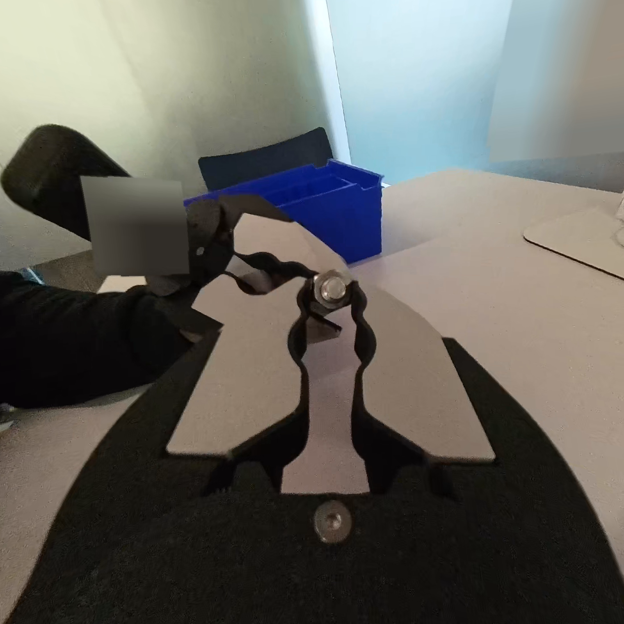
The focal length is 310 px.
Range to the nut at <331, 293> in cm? The camera is 12.4 centimetres from the nut at <331, 293>.
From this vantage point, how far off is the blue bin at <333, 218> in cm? Maybe 36.8 centimetres.
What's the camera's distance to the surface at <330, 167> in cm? The surface at <330, 167> sits about 51.9 centimetres away.
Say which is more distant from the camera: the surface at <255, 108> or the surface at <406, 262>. The surface at <255, 108> is the farther one.
